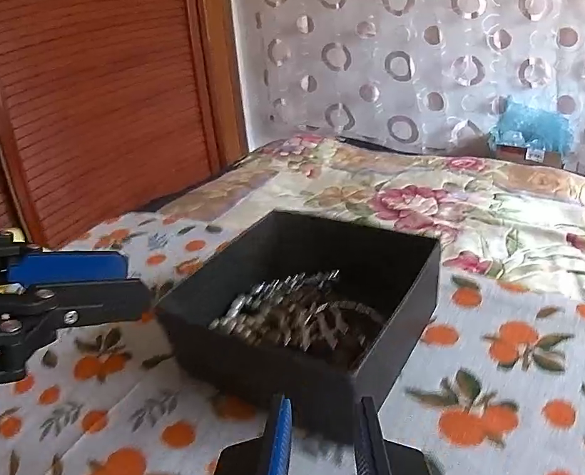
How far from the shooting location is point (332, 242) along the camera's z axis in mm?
304

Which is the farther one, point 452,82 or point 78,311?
point 452,82

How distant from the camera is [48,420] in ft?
0.785

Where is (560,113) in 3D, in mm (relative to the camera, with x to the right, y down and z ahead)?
(1178, -606, 1663)

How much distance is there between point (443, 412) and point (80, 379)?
0.238m

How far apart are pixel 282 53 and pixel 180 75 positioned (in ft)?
3.441

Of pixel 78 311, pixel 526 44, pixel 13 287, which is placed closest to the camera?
pixel 78 311

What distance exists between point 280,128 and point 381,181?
48.24 inches

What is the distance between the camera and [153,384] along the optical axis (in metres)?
0.261

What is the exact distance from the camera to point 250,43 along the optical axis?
2214mm

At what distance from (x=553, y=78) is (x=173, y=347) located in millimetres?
1994

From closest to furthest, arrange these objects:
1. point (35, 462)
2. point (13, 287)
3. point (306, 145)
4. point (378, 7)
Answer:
point (13, 287) → point (35, 462) → point (306, 145) → point (378, 7)

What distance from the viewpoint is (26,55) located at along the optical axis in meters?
0.799

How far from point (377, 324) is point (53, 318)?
0.182 meters

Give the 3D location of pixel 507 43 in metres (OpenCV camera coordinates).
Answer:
(0.920, -0.900, 1.651)

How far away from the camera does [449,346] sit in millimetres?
255

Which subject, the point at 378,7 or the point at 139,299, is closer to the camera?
the point at 139,299

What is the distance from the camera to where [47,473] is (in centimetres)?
20.2

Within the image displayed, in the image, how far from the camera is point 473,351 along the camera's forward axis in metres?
0.248

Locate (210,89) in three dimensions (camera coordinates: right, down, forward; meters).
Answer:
(-0.269, -0.490, 1.374)

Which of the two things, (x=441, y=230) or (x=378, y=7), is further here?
(x=378, y=7)

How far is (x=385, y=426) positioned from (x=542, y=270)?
0.728m

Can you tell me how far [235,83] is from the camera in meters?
2.304
